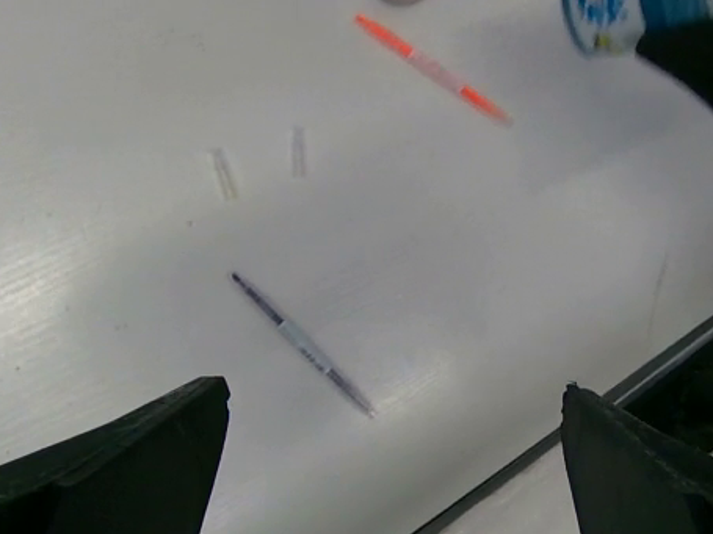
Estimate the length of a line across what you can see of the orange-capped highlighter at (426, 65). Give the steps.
True size ≈ 14.4 cm
Edges: (355, 17), (509, 122)
Apparent size = √((509 - 355)² + (122 - 17)²) = 186 px
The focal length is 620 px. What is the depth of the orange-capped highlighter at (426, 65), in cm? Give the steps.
Distance = focal length · true size / apparent size = 620 · 14.4 / 186 = 48.0 cm
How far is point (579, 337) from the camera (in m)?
0.547
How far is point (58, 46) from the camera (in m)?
0.353
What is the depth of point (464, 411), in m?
0.498
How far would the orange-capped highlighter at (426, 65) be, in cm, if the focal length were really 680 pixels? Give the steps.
Distance = focal length · true size / apparent size = 680 · 14.4 / 186 = 52.6 cm
